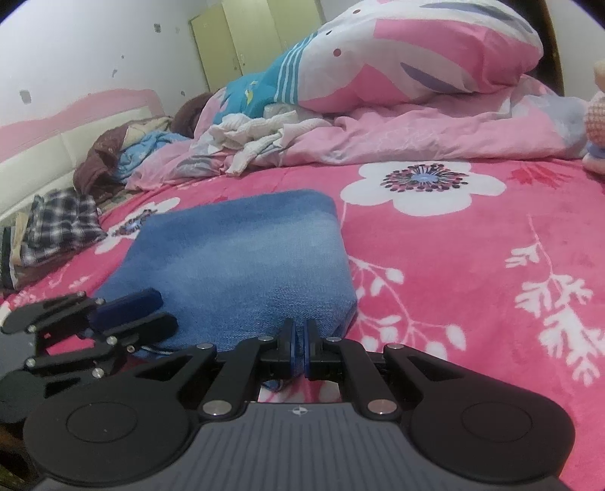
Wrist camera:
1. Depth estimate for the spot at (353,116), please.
Its depth is about 25.4in.
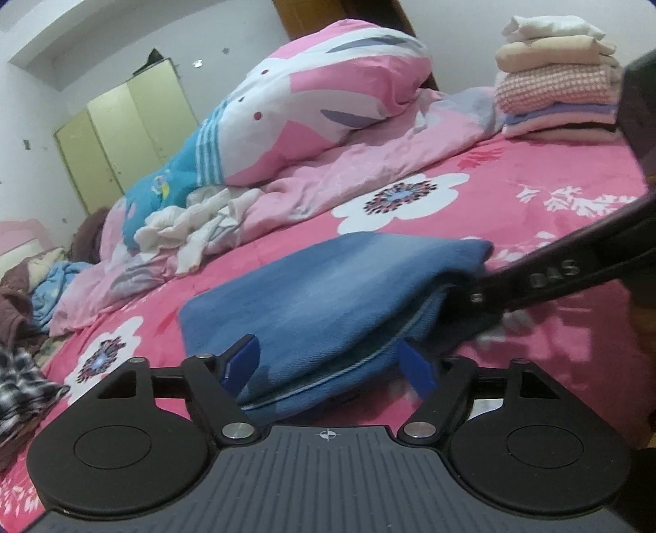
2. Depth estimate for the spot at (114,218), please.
Its depth is about 38.4in.
